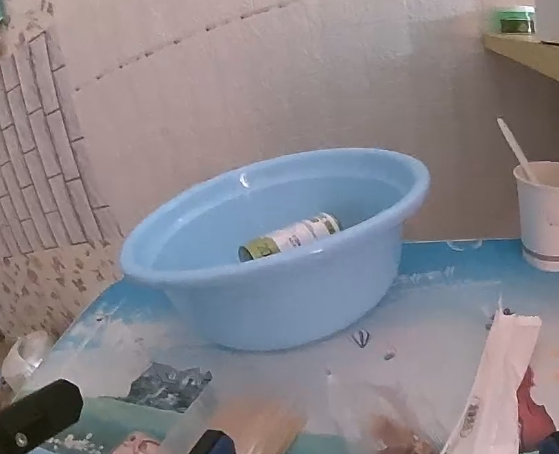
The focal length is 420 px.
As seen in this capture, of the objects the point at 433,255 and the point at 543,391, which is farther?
the point at 433,255

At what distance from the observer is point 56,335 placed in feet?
4.669

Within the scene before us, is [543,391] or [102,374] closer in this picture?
[543,391]

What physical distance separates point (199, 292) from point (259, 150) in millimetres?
607

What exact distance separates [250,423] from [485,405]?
0.137 m

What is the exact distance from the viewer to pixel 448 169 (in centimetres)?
72.7

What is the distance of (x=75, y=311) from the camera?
1.305 metres

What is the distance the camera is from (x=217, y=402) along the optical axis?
0.895 ft

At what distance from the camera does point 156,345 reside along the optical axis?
1.194 ft

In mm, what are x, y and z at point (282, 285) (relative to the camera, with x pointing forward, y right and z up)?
(249, 2, -35)

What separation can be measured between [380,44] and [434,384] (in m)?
0.609

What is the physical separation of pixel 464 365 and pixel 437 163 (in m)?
0.557

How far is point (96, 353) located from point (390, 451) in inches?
12.55

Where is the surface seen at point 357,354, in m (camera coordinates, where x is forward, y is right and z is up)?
(0.278, 0.053, -0.089)

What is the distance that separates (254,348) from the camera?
0.986 feet

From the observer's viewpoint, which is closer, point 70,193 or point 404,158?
point 404,158

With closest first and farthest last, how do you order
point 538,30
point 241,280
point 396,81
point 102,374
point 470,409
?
1. point 470,409
2. point 241,280
3. point 538,30
4. point 102,374
5. point 396,81

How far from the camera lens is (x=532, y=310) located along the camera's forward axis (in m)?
0.267

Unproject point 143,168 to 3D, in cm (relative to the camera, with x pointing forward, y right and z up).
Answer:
(94.0, -32.0, 14.5)

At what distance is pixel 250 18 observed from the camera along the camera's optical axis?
0.718 metres

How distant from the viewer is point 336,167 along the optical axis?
0.426m

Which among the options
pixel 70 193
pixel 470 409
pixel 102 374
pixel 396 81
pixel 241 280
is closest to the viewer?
pixel 470 409

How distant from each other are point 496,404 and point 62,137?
3.608 ft
